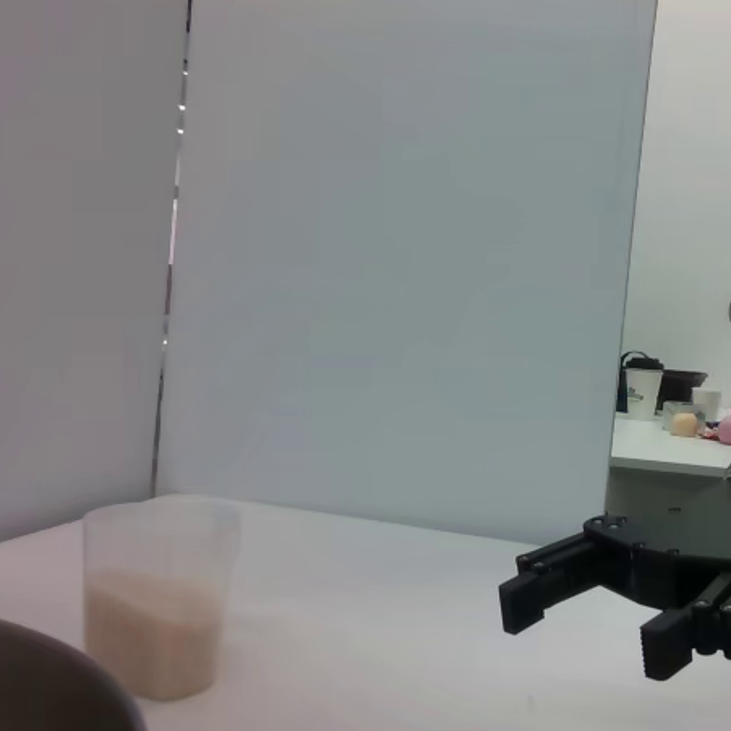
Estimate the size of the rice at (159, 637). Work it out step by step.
Actual size ≈ 6.0 cm
Edges: (84, 632), (217, 641)
Size in pixels = √((217 − 84)² + (641 − 632)²) = 133 px
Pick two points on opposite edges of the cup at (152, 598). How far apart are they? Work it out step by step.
Actual size ≈ 6.5 cm
Edges: (83, 598), (227, 598)
Size in pixels = 227 − 83 = 144 px
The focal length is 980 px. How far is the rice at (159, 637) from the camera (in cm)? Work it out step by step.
Depth = focal length × actual size ÷ size in pixels = 980 × 6.0 ÷ 133 = 44.2 cm
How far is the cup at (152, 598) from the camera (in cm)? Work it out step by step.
Depth = focal length × actual size ÷ size in pixels = 980 × 6.5 ÷ 144 = 44.2 cm
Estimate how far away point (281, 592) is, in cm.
62.5
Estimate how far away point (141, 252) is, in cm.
80.6
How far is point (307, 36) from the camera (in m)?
0.821
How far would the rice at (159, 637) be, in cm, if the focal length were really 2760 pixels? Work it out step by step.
Depth = focal length × actual size ÷ size in pixels = 2760 × 6.0 ÷ 133 = 124.5 cm
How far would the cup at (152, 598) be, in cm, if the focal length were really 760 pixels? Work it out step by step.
Depth = focal length × actual size ÷ size in pixels = 760 × 6.5 ÷ 144 = 34.3 cm
